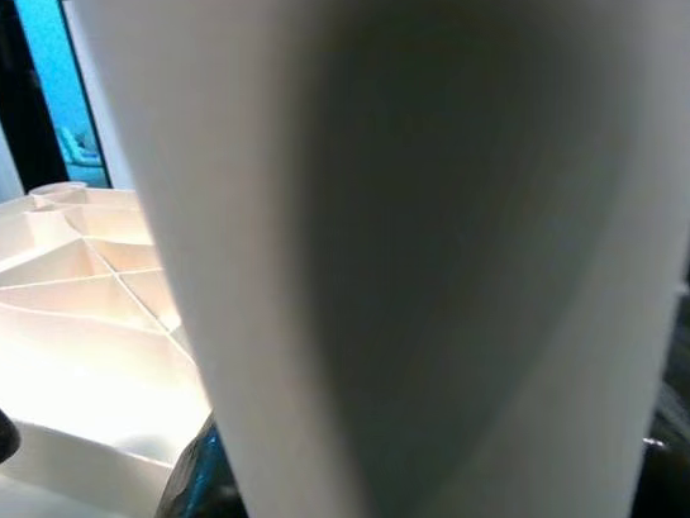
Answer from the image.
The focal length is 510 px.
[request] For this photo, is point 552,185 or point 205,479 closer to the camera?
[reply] point 552,185
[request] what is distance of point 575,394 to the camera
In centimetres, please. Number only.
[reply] 4.7
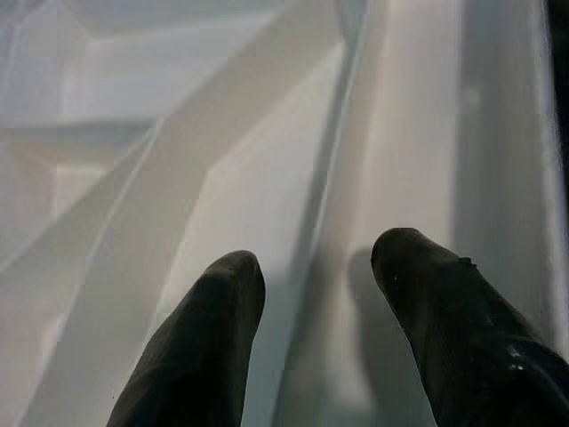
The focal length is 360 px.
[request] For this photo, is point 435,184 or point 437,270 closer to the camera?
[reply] point 437,270
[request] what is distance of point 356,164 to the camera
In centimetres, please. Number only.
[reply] 13.6
